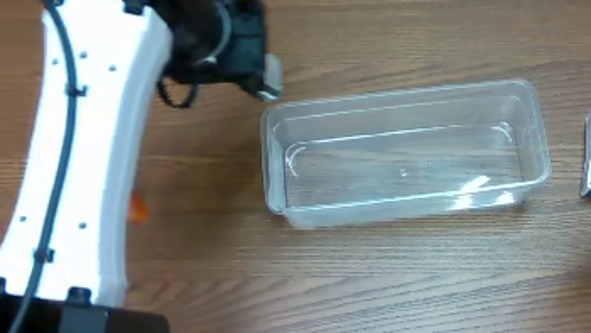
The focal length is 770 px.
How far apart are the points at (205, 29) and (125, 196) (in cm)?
17.0
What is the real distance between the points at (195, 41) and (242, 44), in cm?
5.8
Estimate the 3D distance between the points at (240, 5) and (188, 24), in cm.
9.2
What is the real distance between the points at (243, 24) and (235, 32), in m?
0.01
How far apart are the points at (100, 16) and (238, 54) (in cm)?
19.0
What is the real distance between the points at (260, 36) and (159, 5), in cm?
16.9
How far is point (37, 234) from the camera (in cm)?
42.5
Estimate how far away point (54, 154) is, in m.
0.43
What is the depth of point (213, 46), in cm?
61.0
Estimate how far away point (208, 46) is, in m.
0.60
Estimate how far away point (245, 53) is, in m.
0.64
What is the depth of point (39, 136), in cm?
44.0
